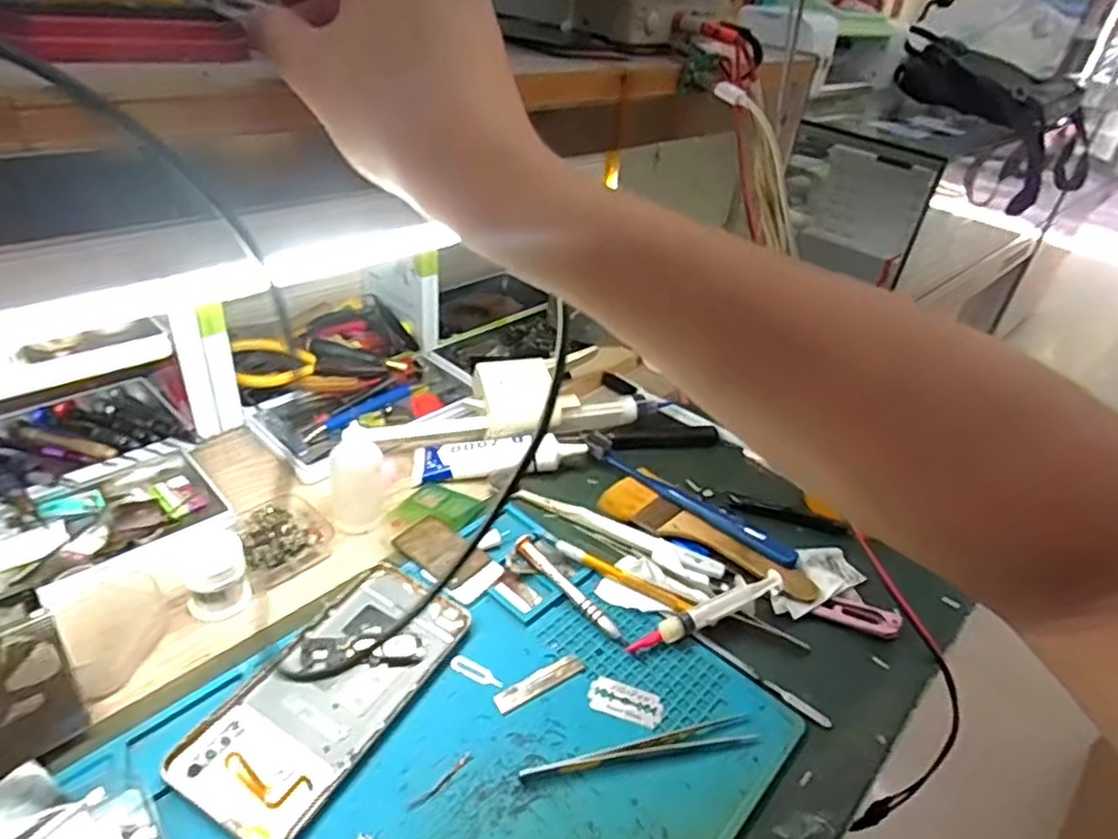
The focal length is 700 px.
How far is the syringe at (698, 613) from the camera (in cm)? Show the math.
Edge pixels: (626, 650), (782, 577)
Real size parallel to the image plane ≈ 11.1 cm
Size in pixels = √((782 − 626)² + (650 − 577)²) = 172 px
Distance from the camera = focal length × real size ÷ size in pixels = 700 × 11.1 ÷ 172 = 45.2 cm
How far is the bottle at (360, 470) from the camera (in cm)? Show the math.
Edge pixels: (355, 420), (355, 534)
Real size parallel to the image plane ≈ 7.8 cm
Size in pixels = 534 − 420 = 114 px
Distance from the camera = focal length × real size ÷ size in pixels = 700 × 7.8 ÷ 114 = 47.9 cm
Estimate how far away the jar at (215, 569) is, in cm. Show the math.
Edge pixels: (205, 532), (225, 619)
Real size parallel to the image plane ≈ 5.4 cm
Size in pixels = √((225 − 205)² + (619 − 532)²) = 89 px
Distance from the camera = focal length × real size ÷ size in pixels = 700 × 5.4 ÷ 89 = 42.5 cm
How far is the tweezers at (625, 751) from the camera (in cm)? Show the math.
Edge pixels: (517, 777), (752, 734)
Real size parallel to the image plane ≈ 12.9 cm
Size in pixels = √((752 − 517)² + (777 − 734)²) = 239 px
Distance from the camera = focal length × real size ÷ size in pixels = 700 × 12.9 ÷ 239 = 37.8 cm
